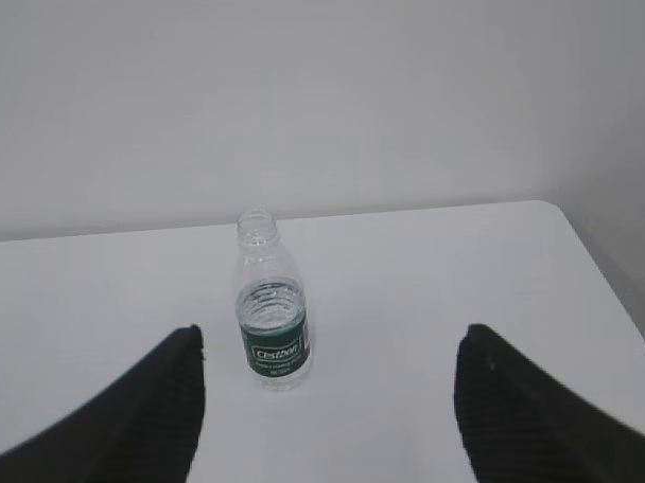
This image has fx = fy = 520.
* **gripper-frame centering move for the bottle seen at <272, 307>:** Left by 39 mm / down by 156 mm.
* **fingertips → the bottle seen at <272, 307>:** 309 mm.
